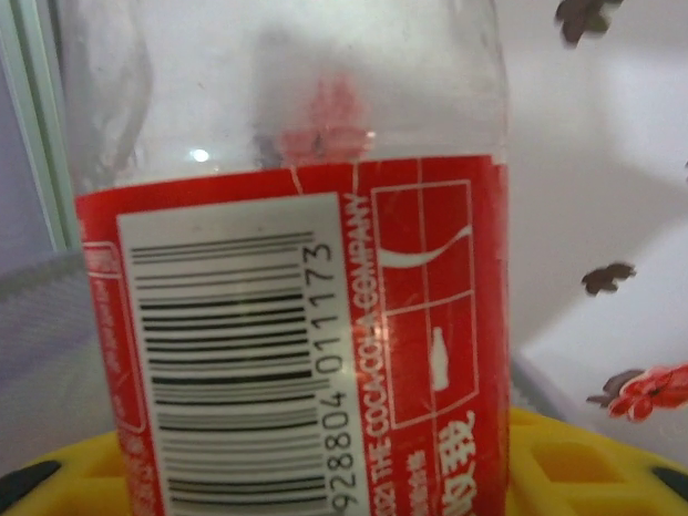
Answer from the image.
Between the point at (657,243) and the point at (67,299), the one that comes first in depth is the point at (67,299).
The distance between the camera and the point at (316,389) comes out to 5.3cm.
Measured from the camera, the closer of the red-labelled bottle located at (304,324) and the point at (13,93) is the red-labelled bottle located at (304,324).
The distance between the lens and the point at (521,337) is 43.0cm.
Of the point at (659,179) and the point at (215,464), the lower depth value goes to the point at (215,464).
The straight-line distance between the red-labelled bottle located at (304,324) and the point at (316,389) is 0.8cm.
